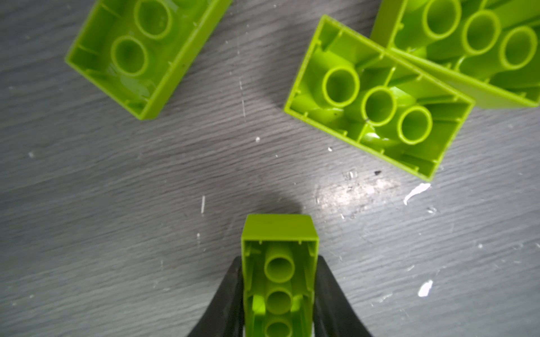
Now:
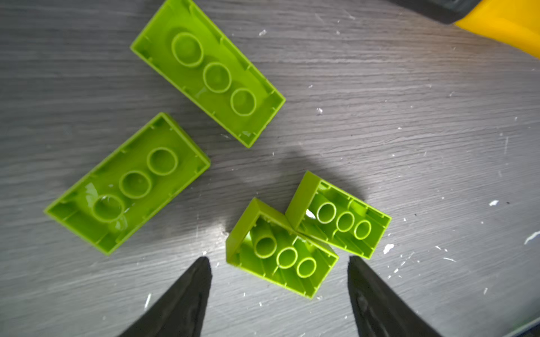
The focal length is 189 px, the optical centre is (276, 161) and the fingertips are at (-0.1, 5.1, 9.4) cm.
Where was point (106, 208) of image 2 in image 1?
[128, 55]
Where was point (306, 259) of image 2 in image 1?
[412, 110]
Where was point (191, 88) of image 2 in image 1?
out of view
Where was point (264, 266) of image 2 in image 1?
[343, 124]
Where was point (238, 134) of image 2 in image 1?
out of view
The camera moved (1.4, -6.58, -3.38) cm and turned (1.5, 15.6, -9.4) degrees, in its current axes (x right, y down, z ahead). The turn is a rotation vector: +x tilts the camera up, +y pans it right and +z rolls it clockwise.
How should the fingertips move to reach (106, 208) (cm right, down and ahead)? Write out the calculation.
Match in image 1: (128, 55)
Lens distortion: small
Corrected for the turn = (128, 55) rotated by (-1.5, -15.6, 9.4) degrees = (52, -3)
Disparity in y = -3 - 208 = -211 px
Pixels from centre = -3 - 161 = -164 px
Depth = (focal length * move down - pixels from centre * move ahead) / disparity = (189 * (-6.58) - (-164) * (-3.38)) / (-211) = (-1243.62 - 554.32) / (-211) = -1797.94 / (-211) = 8.5 cm
Right of the camera = (x - centre x) * depth / focal length = (106 - 276) * 8.5 / 189 = -7.6 cm
Down from the camera = (y - centre y) * depth / focal length = (208 - 161) * 8.5 / 189 = 2.1 cm
Offset = (right, down, depth) - fingertips = (-7.6, 2.1, 8.5) - (-0.1, 5.1, 9.4) = (-7.5, -3.0, -0.9) cm
Between the fingers? no
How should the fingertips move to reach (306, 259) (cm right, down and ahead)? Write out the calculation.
Match in image 1: (412, 110)
Lens distortion: small
Corrected for the turn = (412, 110) rotated by (-1.5, -15.6, 9.4) degrees = (350, 138)
Disparity in y = 138 - 259 = -121 px
Pixels from centre = 138 - 161 = -23 px
Depth = (focal length * move down - pixels from centre * move ahead) / disparity = (189 * (-6.58) - (-23) * (-3.38)) / (-121) = (-1243.62 - 77.74) / (-121) = -1321.36 / (-121) = 10.9 cm
Right of the camera ~ 1.7 cm
Down from the camera ~ 5.3 cm
Offset = (right, down, depth) - fingertips = (1.7, 5.3, 10.9) - (-0.1, 5.1, 9.4) = (1.8, 0.2, 1.5) cm
Between the fingers? maybe
